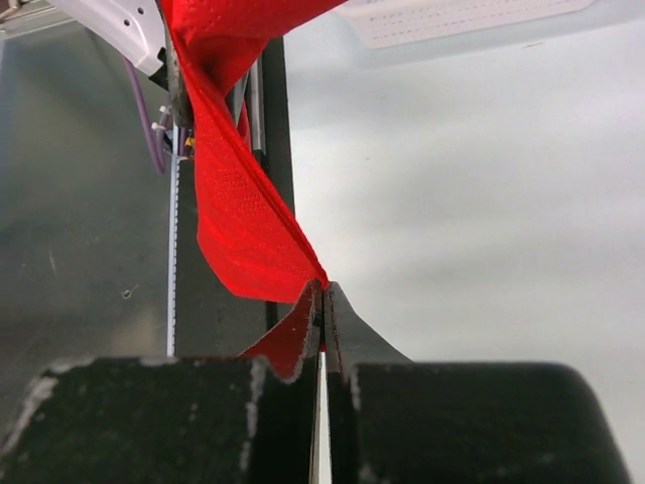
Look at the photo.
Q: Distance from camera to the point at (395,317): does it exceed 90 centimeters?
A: no
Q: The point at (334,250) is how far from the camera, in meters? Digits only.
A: 0.465
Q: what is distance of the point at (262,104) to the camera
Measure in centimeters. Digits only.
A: 54.2
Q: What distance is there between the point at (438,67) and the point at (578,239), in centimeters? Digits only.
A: 26.6
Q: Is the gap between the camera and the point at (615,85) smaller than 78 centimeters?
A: yes
